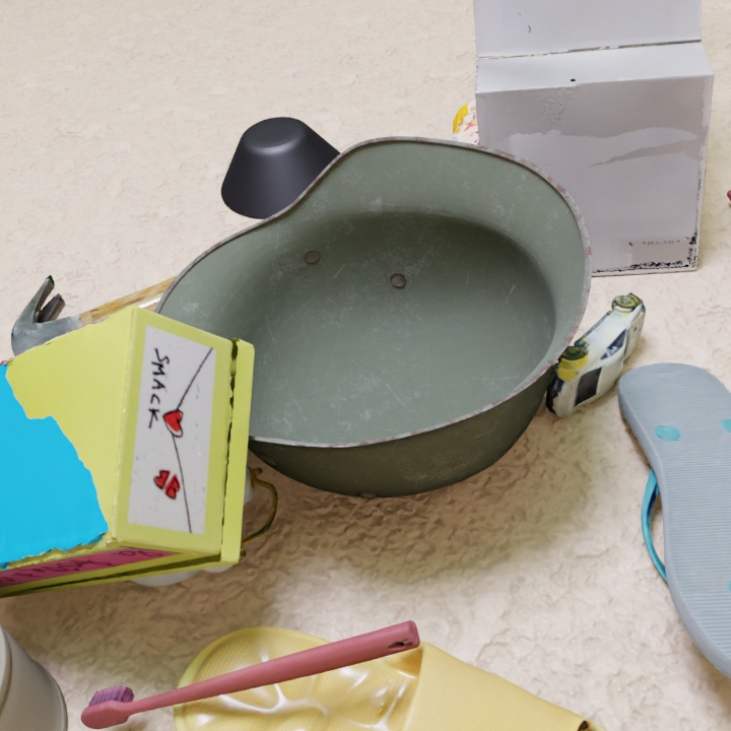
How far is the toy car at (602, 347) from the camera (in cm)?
64.1
